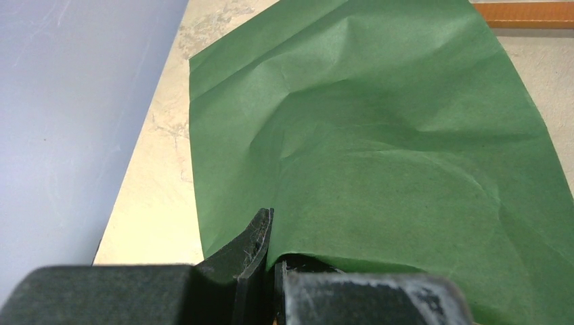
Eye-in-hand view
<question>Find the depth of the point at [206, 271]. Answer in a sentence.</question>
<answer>The point at [206, 271] appears at a camera distance of 70 mm.</answer>
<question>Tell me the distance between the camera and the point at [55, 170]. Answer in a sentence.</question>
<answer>The point at [55, 170] is at a depth of 400 mm.</answer>
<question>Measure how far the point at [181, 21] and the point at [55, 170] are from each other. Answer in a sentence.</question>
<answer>The direct distance between the point at [181, 21] and the point at [55, 170] works out to 283 mm.</answer>
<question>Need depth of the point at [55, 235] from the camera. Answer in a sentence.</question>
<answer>From the viewpoint of this photo, the point at [55, 235] is 427 mm away.</answer>
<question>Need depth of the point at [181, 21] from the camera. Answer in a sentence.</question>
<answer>The point at [181, 21] has a depth from the camera of 448 mm.</answer>
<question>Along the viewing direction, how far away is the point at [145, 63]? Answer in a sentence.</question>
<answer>The camera is separated from the point at [145, 63] by 460 mm.</answer>
